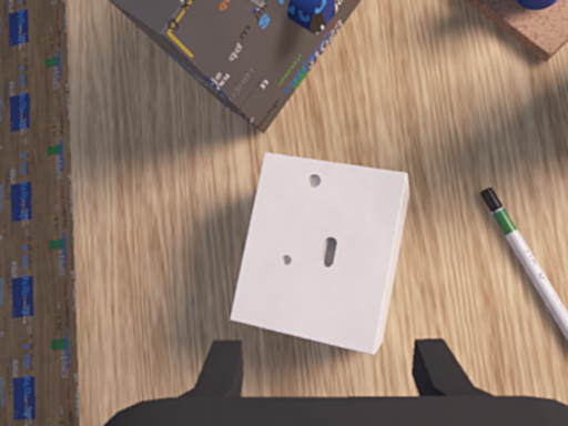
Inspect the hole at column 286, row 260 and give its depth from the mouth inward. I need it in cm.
0.4 centimeters
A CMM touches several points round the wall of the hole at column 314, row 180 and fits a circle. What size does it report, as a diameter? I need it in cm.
0.7 centimeters
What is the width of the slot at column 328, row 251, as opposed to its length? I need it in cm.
0.7 centimeters
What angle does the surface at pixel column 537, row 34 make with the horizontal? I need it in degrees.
0°
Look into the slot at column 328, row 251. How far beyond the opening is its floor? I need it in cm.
0.8 centimeters
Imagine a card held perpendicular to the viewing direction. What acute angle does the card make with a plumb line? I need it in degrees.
73°
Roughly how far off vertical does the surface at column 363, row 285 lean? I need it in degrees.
90°
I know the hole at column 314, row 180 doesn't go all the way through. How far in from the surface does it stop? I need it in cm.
0.4 centimeters
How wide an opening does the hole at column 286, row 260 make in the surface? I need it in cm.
0.5 centimeters
